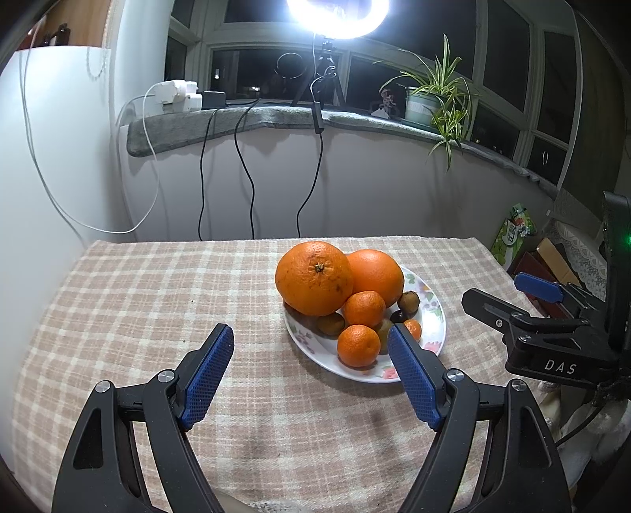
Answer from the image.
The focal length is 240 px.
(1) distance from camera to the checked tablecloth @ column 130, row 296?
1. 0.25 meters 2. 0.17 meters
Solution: 1.
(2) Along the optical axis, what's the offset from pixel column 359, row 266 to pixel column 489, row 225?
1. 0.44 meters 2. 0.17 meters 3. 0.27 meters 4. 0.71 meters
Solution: 1.
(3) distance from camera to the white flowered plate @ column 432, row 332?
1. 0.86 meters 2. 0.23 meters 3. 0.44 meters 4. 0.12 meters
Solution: 2.
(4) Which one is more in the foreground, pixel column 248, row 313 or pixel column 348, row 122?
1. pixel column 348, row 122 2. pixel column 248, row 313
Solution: 2.
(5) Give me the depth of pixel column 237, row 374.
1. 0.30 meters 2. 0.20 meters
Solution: 2.
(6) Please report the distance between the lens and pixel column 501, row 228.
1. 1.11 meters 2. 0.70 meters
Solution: 2.
